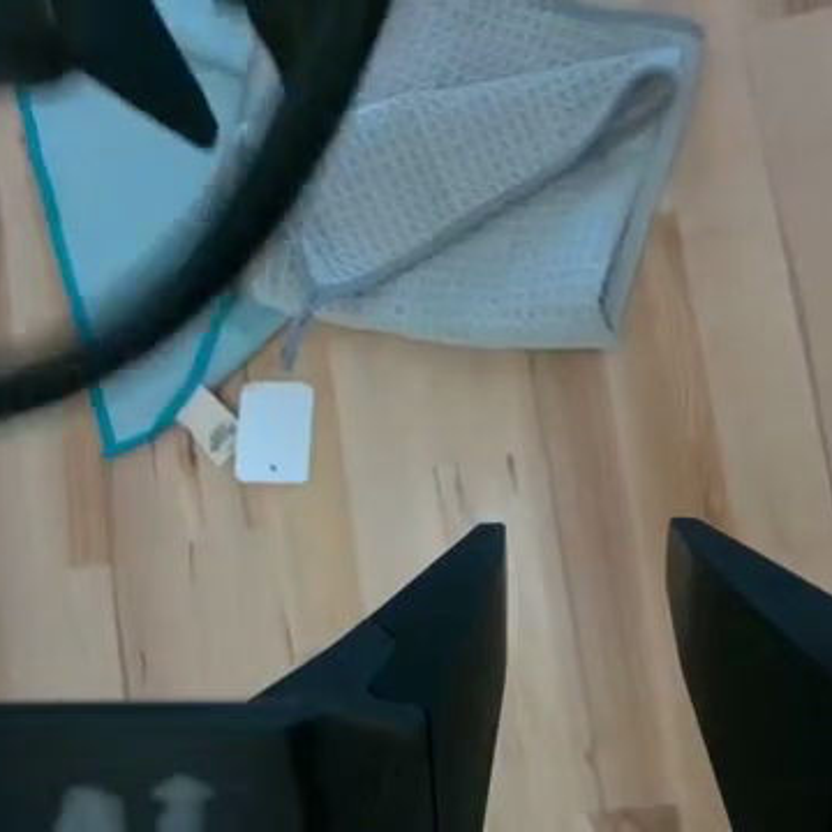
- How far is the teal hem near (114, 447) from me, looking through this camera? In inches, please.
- about 15.0 inches
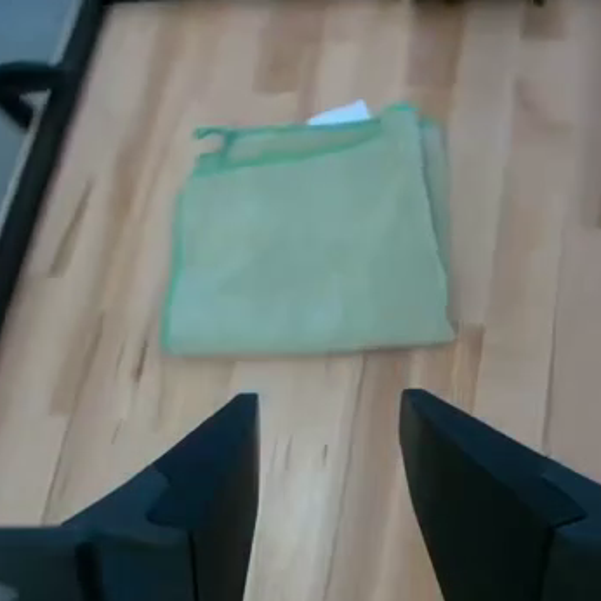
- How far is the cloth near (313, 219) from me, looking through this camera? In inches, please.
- about 17.6 inches
